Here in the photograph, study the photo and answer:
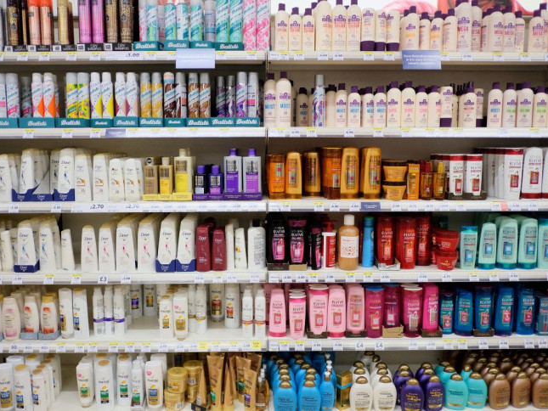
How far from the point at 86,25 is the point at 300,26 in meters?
1.32

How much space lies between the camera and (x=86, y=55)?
2.85 metres

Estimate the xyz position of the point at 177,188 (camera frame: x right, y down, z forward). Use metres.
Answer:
(-0.62, -0.11, 3.00)

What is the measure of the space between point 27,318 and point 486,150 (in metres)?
3.23

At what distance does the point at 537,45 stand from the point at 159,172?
253 cm

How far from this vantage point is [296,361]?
3.13 meters

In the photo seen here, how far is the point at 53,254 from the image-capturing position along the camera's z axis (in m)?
2.99

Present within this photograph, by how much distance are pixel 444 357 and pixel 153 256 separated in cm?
228

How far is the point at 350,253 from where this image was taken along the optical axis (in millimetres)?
3032

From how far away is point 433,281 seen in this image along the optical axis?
123 inches

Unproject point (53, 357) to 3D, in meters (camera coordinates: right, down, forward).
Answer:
(-1.45, 1.00, 3.08)

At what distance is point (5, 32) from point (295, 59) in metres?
1.82

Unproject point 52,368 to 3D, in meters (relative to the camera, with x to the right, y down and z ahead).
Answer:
(-1.43, 1.05, 3.01)

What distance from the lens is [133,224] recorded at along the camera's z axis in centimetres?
311

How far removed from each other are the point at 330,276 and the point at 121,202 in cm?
139

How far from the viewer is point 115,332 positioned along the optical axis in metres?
3.06

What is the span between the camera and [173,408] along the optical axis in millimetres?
2929

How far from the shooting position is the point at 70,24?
2.96 m
